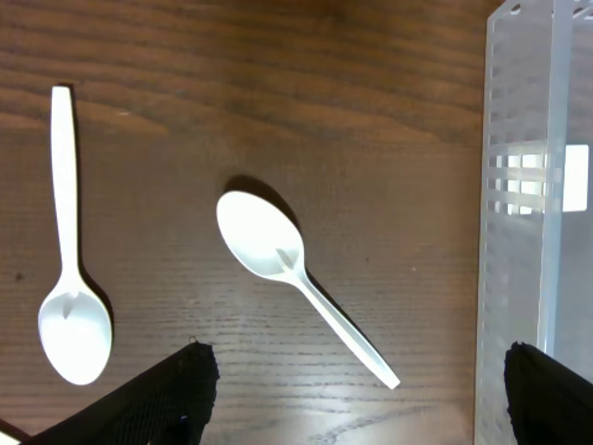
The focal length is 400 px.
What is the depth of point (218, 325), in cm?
24.9
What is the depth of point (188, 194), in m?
0.235
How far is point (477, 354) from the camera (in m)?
0.283
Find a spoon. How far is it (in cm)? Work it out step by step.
Pixel: (261, 235)
Edges: (221, 197), (383, 360)
Size in the image = √((383 − 221)² + (360 − 197)²) = 230 px
True size ≈ 14.9 cm
Distance from the camera = focal length × true size ÷ size in the image = 400 × 14.9 ÷ 230 = 25.9 cm
